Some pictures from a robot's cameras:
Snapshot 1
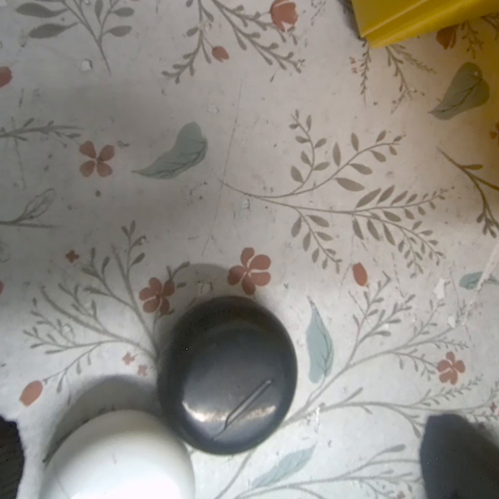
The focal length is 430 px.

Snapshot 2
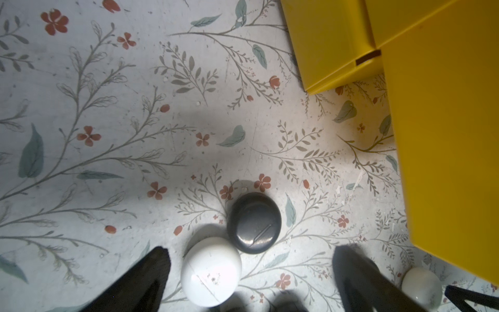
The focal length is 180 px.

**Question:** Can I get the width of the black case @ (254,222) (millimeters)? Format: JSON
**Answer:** {"estimate_mm": 47}

